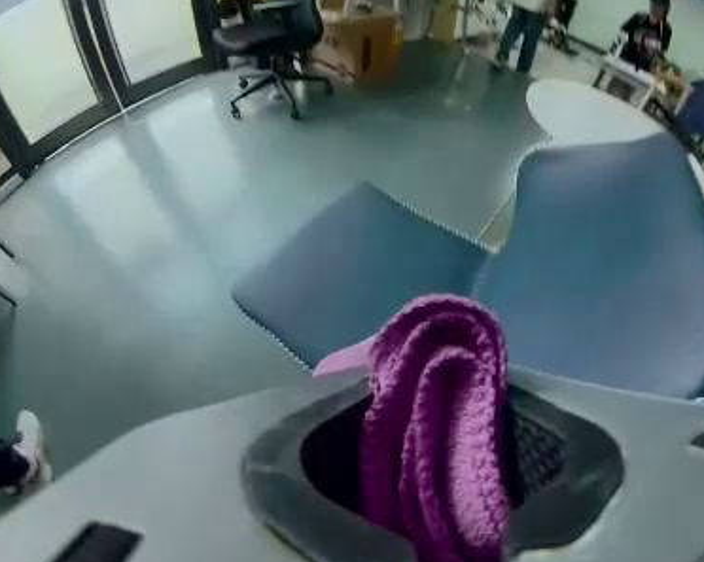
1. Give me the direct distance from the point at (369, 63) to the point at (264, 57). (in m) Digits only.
0.71
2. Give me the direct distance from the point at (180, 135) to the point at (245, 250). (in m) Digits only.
0.96
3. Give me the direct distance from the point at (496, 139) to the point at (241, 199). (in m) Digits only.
1.43
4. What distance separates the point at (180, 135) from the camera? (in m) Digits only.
1.43
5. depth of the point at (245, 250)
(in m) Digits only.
1.08
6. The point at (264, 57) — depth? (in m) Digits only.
1.34
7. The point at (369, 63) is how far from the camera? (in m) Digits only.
1.59
